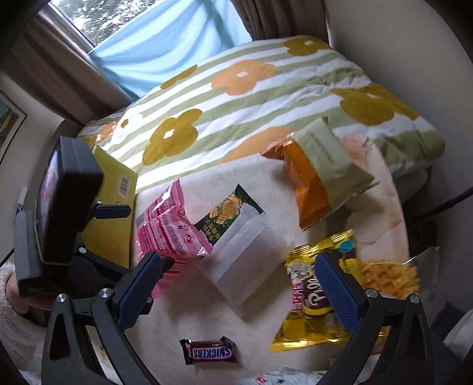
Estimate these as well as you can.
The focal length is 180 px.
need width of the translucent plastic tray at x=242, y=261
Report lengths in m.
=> The translucent plastic tray at x=242, y=261: about 0.068 m.
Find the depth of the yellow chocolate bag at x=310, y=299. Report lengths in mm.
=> Looks like 113 mm.
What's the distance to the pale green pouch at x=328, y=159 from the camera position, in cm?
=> Estimated at 16.2 cm.
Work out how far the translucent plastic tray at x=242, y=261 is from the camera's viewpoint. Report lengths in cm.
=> Around 17.9 cm.
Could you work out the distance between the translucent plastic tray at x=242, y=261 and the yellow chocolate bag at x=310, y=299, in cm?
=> 8.3 cm
